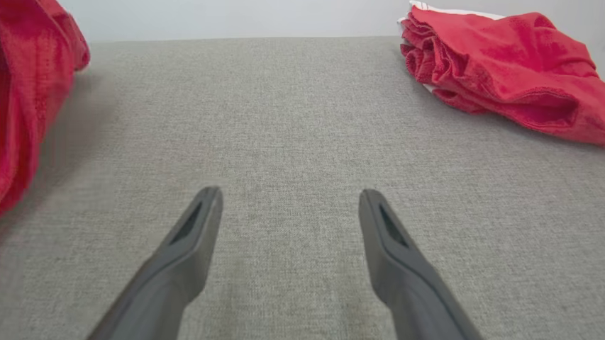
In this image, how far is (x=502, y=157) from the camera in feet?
0.74

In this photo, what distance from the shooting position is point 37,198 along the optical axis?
180 millimetres

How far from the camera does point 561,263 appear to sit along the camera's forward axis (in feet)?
0.57

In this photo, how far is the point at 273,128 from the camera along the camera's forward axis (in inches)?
9.19

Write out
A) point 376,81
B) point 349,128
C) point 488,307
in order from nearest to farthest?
point 488,307 → point 349,128 → point 376,81

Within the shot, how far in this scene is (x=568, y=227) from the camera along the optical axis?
0.19 m

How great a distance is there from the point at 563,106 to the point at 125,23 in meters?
0.59

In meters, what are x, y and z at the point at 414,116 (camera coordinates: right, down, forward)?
(0.081, -0.039, 0.253)

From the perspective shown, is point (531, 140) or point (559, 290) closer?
point (559, 290)

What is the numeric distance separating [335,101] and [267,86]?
0.192ft

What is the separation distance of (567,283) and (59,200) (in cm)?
25.5

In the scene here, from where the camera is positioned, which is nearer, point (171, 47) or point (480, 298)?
point (480, 298)

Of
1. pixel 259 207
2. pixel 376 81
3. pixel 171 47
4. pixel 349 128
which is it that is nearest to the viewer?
pixel 259 207

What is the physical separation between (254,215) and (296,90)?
0.13 meters

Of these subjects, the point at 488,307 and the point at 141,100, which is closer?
the point at 488,307

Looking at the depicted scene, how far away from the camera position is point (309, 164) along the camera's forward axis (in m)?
0.21

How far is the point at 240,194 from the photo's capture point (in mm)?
191

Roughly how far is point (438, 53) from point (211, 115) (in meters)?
0.16

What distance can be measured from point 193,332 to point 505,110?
0.754 feet

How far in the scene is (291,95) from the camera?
267 millimetres

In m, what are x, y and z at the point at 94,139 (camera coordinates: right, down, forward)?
(-0.131, -0.019, 0.214)

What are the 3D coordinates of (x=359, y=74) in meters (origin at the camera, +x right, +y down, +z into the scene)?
(0.049, -0.083, 0.298)

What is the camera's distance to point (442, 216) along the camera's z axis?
0.620 ft
